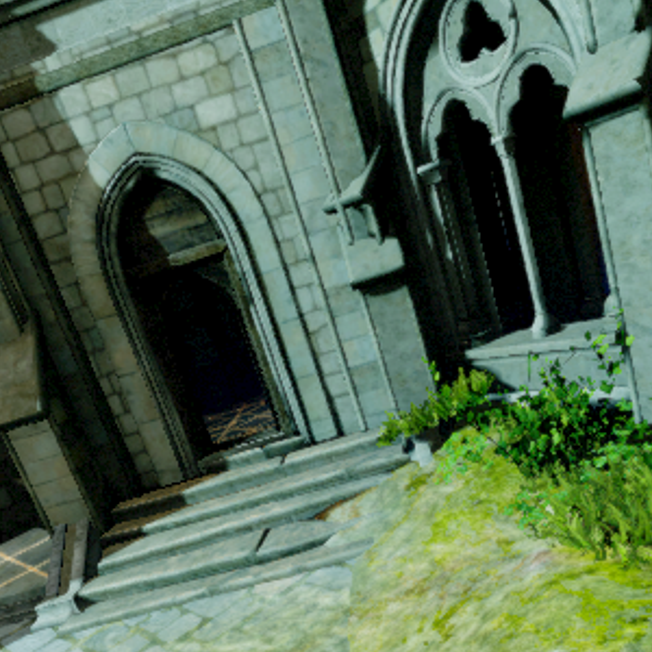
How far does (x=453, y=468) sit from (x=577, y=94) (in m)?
3.72

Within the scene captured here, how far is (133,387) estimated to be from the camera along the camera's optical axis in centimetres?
929

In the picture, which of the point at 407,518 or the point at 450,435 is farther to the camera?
the point at 450,435

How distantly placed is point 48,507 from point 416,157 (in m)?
6.26

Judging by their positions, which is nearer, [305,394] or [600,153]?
[600,153]

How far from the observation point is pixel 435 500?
22.9 ft

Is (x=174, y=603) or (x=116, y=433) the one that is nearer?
(x=174, y=603)

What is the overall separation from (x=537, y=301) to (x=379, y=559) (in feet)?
11.4

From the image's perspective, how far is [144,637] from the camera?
21.9ft

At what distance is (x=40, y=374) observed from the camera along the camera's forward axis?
28.5 feet

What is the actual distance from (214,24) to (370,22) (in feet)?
5.87

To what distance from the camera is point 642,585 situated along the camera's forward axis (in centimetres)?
386

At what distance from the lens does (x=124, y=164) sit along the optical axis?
9.00m

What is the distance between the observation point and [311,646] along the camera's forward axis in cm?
553

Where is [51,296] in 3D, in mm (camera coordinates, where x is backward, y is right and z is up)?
(-9164, -3448, 274)

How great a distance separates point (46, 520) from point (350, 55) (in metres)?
6.69

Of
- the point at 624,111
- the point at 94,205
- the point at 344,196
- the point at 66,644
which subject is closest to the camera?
the point at 624,111

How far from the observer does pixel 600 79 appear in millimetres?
6060

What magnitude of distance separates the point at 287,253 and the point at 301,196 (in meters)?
0.68

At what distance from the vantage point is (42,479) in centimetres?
875

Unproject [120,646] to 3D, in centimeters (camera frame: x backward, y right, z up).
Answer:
(-665, -209, -326)

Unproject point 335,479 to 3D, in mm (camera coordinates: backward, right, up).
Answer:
(-8250, 123, -1895)

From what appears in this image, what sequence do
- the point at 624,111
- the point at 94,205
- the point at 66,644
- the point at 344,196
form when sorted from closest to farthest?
the point at 624,111 → the point at 66,644 → the point at 344,196 → the point at 94,205
